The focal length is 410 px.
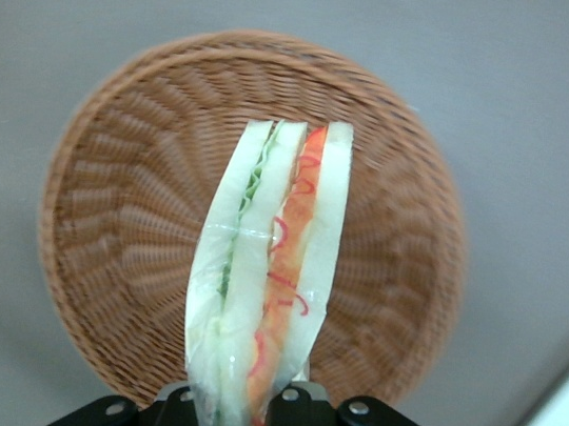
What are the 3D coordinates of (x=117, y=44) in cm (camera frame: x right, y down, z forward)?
(-12.8, -12.8, 31.6)

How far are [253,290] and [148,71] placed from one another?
18.8 cm

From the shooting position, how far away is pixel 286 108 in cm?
29.2

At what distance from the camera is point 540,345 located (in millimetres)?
310

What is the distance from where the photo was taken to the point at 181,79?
0.271 m

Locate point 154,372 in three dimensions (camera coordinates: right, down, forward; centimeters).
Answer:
(-10.4, 12.8, 32.0)

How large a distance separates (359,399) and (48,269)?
26.8 cm

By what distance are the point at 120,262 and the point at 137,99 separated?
0.439 feet

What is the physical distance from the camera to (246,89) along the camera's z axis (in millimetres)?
284

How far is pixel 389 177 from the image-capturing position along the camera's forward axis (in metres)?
0.279

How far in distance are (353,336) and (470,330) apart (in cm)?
9.2

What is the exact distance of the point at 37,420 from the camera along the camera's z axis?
1.278 feet

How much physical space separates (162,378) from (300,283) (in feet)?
0.791

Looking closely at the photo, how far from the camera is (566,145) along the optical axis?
28.5 cm

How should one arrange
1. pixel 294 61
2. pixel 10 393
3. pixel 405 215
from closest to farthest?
1. pixel 294 61
2. pixel 405 215
3. pixel 10 393

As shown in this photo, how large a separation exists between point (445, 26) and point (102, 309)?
1.068ft

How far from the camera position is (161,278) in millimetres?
330

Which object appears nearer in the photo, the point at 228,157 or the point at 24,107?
the point at 228,157

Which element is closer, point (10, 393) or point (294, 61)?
point (294, 61)

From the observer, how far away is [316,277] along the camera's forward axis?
0.134m

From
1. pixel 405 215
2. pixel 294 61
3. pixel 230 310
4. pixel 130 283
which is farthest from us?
pixel 130 283

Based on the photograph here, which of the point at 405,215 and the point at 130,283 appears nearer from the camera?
the point at 405,215

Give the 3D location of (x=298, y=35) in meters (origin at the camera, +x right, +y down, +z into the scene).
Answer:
(0.010, -0.127, 0.297)
